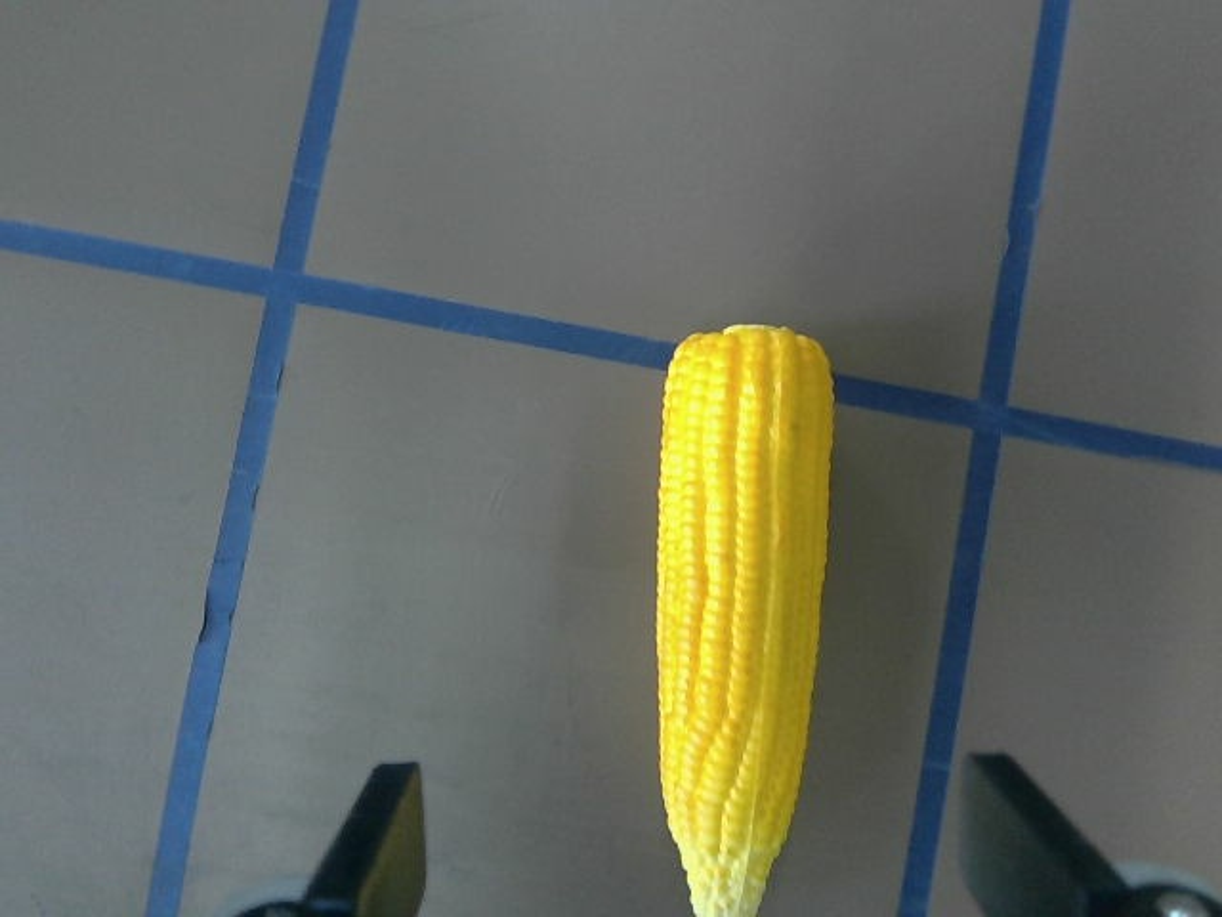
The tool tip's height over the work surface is 5.2 in.
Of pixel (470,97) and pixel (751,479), pixel (751,479) is higher.
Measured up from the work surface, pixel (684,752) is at 1.4 in.
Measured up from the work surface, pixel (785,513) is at 1.8 in.
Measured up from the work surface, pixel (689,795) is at 1.4 in.
